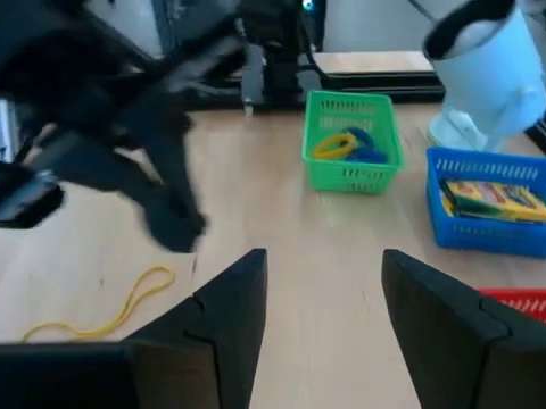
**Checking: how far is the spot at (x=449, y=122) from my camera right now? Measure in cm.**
53.6 cm

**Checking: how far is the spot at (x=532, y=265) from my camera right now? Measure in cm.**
37.3 cm

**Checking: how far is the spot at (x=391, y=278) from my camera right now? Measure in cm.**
9.7 cm

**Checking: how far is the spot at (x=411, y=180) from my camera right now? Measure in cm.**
46.5 cm

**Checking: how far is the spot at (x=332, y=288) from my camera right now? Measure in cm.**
36.0 cm

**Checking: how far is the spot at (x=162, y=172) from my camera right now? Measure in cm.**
20.2 cm

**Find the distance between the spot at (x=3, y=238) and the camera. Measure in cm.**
40.8 cm

